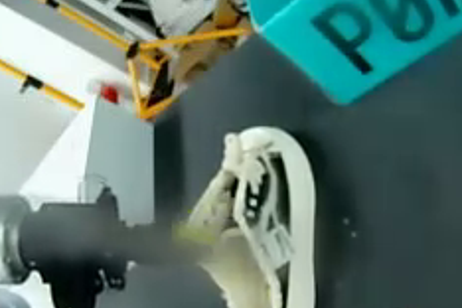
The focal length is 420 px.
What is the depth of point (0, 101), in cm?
197.3
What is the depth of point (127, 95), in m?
2.59
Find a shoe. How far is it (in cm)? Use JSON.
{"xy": [255, 212], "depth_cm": 40.9}
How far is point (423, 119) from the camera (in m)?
0.40
